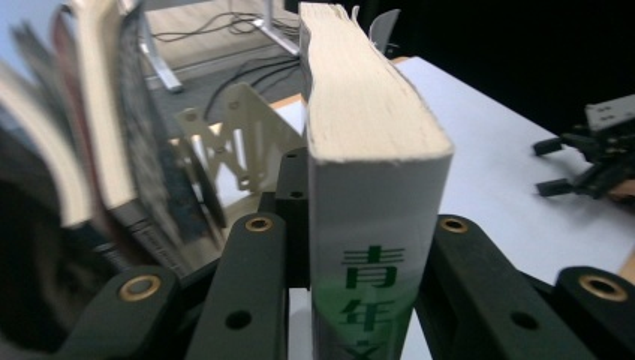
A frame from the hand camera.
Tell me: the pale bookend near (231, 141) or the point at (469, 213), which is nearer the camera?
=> pale bookend near (231, 141)
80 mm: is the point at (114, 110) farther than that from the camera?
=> Yes
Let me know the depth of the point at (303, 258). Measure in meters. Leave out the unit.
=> 0.086
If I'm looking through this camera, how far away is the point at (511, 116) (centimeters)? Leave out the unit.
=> 61.5
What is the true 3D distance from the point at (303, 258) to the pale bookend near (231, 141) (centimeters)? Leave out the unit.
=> 29.2
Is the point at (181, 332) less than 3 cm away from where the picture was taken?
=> No
